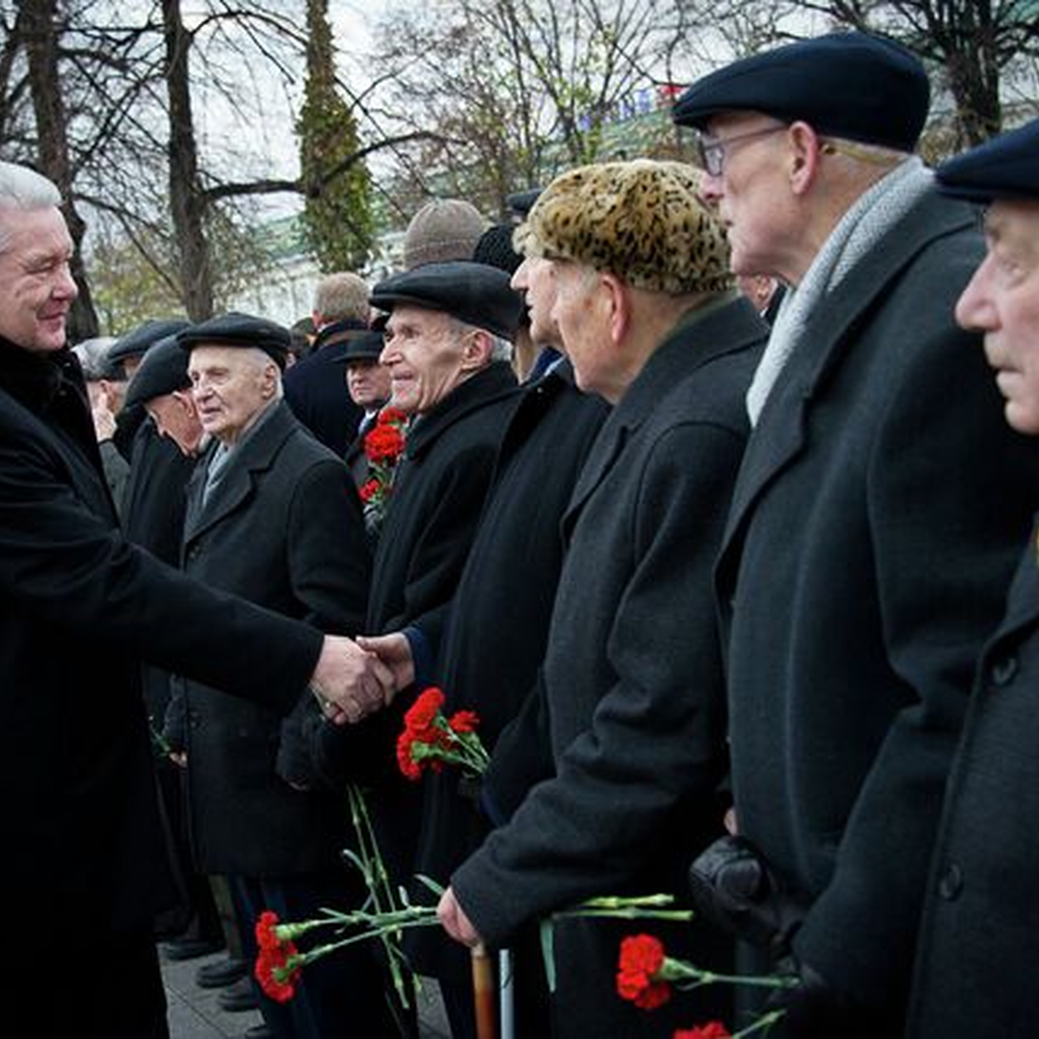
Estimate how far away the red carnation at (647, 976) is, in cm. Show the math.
Edges: (643, 933), (643, 1009)
Physical size ≈ 10.6 cm
Size in the image = 1009 − 933 = 76 px
Focal length ≈ 1600 px
Depth = focal length × physical size ÷ size in the image = 1600 × 10.6 ÷ 76 = 223.2 cm
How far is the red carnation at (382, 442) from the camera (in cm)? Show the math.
Edges: (364, 442), (405, 442)
Physical size ≈ 12.6 cm
Size in the image = 405 − 364 = 41 px
Depth = focal length × physical size ÷ size in the image = 1600 × 12.6 ÷ 41 = 491.7 cm
